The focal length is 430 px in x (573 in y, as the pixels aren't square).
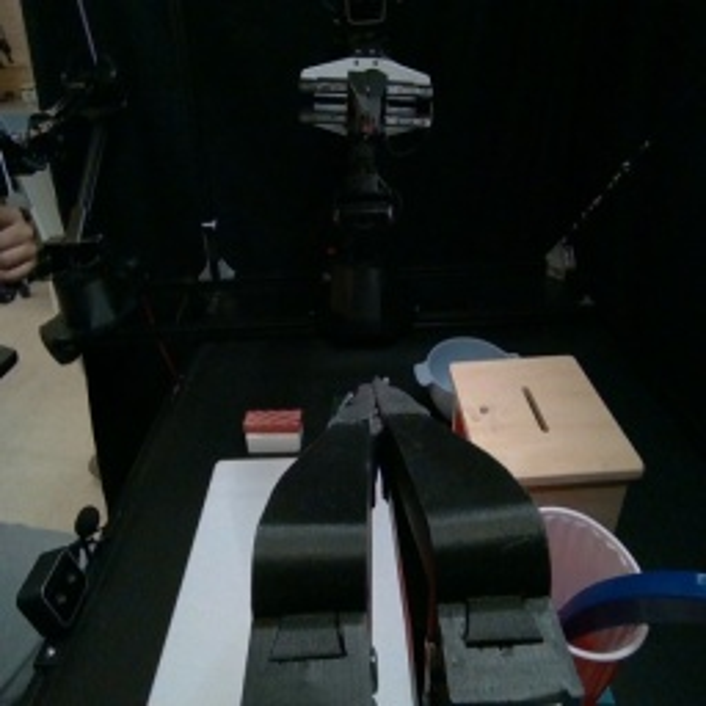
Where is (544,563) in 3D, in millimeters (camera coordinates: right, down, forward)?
(31, 27, 72)

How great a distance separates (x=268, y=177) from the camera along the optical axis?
0.832 meters

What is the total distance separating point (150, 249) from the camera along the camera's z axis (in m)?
0.833

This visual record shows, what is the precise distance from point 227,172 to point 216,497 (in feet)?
1.655

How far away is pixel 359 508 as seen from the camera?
80 millimetres

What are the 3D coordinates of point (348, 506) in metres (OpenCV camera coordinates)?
(-0.001, 0.021, 0.080)

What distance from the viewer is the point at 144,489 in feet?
1.703

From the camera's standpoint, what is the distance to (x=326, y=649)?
0.226 feet

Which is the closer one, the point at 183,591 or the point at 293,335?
the point at 183,591

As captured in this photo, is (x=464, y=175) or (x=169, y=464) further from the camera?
(x=464, y=175)

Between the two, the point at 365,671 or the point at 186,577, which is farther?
the point at 186,577

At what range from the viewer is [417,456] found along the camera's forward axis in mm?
96

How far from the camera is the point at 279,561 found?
7.2cm

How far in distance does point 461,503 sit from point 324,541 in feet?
0.084

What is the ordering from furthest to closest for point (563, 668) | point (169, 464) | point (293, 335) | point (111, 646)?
1. point (293, 335)
2. point (169, 464)
3. point (111, 646)
4. point (563, 668)

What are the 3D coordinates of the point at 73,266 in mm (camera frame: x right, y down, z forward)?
(-429, -97, 652)

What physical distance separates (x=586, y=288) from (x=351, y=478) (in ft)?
2.798

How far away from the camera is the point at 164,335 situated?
0.744 m

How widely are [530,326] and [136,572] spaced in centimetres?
67.4

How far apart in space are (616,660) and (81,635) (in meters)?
0.439

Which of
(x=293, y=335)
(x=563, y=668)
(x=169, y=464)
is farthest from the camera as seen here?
(x=293, y=335)

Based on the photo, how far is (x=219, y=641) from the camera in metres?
0.385

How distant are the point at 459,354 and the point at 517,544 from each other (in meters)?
0.574
